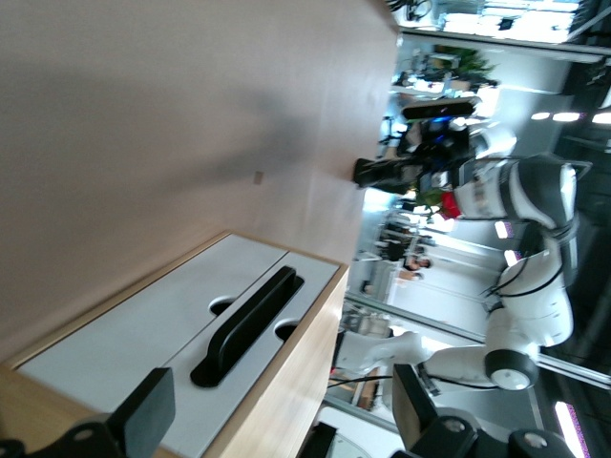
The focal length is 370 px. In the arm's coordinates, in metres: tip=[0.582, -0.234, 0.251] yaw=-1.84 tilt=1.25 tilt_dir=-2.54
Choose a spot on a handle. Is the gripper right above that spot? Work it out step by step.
Handle: at (246, 325)
Going straight down, the gripper lands: left of the picture
Error right in the picture ~ 0.098 m
Error up in the picture ~ -0.159 m
Picture right, in the arm's axes = (cos(yaw), sin(yaw)) = (cos(-1.84), sin(-1.84)) = (-0.266, -0.964)
Picture up, in the arm's axes = (-sin(yaw), cos(yaw)) = (0.964, -0.266)
Move = error right * picture right + error up * picture up = 0.098 * (-0.266, -0.964) + (-0.159) * (0.964, -0.266) = (-0.179, -0.052) m
New position = tip + move = (0.582, -0.234) + (-0.179, -0.052) = (0.403, -0.286) m
Length of the move = sqrt((-0.179)**2 + (-0.052)**2) = 0.186 m
Lined up (within 0.02 m)? 0.186 >= 0.02, so no
